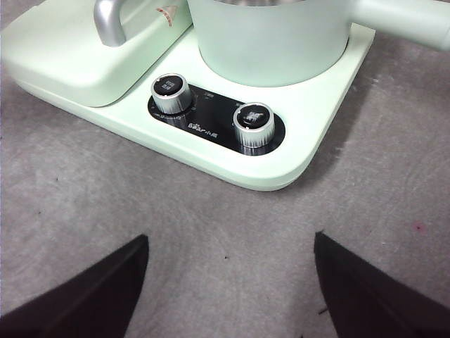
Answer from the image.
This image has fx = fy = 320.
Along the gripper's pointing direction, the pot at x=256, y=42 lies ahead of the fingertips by 17.3 cm.
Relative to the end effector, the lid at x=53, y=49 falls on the left.
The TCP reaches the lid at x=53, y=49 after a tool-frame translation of 17.3 cm left, 6.7 cm up and 22.8 cm forward.
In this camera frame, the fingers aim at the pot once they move up.
